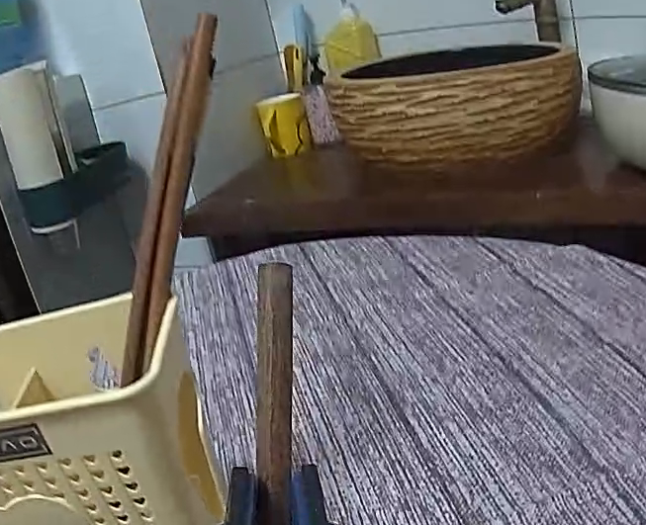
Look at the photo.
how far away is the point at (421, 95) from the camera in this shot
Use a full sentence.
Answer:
The point at (421, 95) appears at a camera distance of 72.0 cm.
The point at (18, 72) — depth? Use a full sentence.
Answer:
Measured from the camera, the point at (18, 72) is 70.3 cm away.
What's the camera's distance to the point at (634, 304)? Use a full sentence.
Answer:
In this image, the depth of the point at (634, 304) is roughly 43.4 cm.
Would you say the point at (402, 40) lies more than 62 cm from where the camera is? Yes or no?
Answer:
Yes
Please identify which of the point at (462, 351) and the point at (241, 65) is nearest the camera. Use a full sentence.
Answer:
Looking at the point at (462, 351) and the point at (241, 65), the camera sits closer to the point at (462, 351).
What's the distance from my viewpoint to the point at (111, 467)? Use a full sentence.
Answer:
The estimated depth of the point at (111, 467) from the camera is 17.4 cm.
